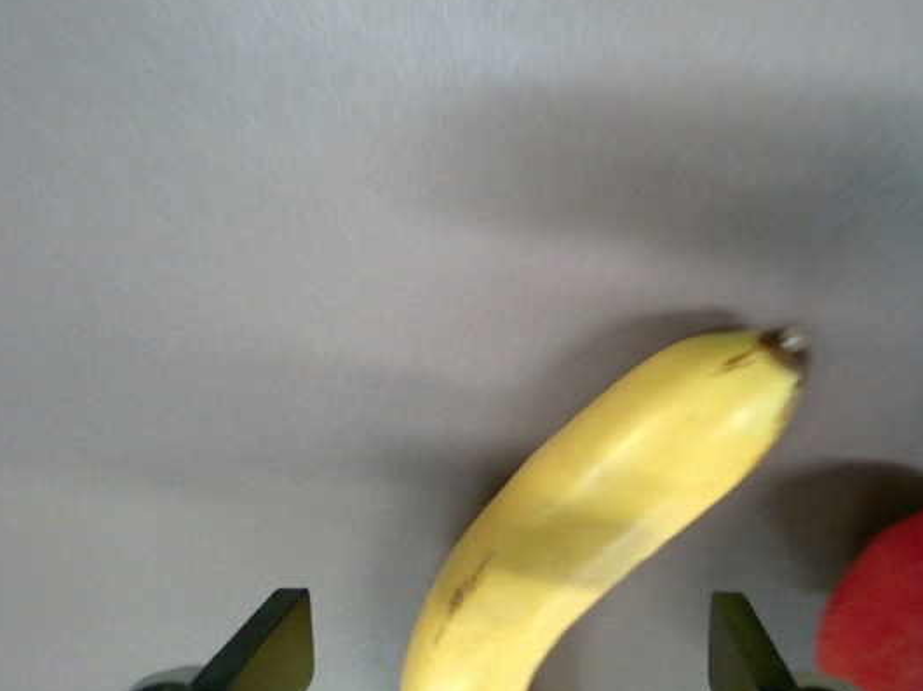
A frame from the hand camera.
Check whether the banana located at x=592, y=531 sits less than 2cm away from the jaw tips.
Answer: no
